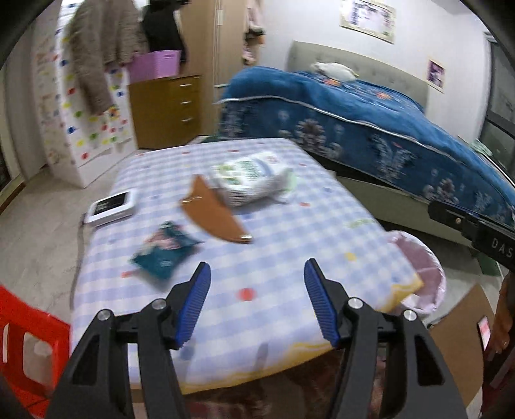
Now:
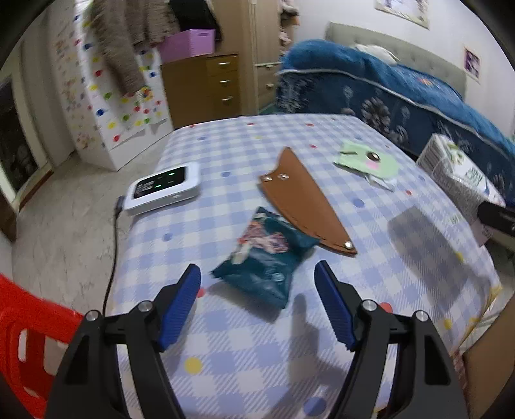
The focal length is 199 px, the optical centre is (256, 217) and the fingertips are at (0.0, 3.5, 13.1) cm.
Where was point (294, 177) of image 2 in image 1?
[206, 197]
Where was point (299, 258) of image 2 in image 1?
[185, 253]
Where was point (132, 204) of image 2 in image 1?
[91, 219]
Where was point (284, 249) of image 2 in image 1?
[176, 247]
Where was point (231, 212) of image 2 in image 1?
[154, 224]
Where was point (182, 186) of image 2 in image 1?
[123, 207]
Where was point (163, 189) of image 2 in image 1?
[111, 209]
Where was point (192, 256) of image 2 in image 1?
[126, 253]
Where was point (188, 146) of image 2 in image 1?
[134, 174]
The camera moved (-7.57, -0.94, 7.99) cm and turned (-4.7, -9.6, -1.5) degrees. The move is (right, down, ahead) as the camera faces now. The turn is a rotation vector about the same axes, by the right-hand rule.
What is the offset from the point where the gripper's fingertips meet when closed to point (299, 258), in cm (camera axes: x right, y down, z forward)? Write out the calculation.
Same point in image 1: (185, 253)
Lens distortion: too large to triangulate
Depth by eye ≈ 14.4 cm
Right of the camera = (x - centre x) × depth / focal length = (299 - 256) × 14.4 / 199 = 3.1 cm
Down from the camera = (y - centre y) × depth / focal length = (258 - 217) × 14.4 / 199 = 3.0 cm
Offset = (right, down, depth) - fingertips = (3.1, 3.0, 14.4) - (0.0, 3.5, 13.1) = (3.1, -0.5, 1.3) cm
Between the fingers? maybe
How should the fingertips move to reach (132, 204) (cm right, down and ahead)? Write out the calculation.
Same point in image 1: (91, 219)
Lens distortion: too large to triangulate
Depth by eye ≈ 18.5 cm
Right of the camera ≈ -13.6 cm
Down from the camera ≈ -1.4 cm
Offset = (right, down, depth) - fingertips = (-13.6, -1.4, 18.5) - (0.0, 3.5, 13.1) = (-13.6, -4.9, 5.4) cm
Between the fingers? no
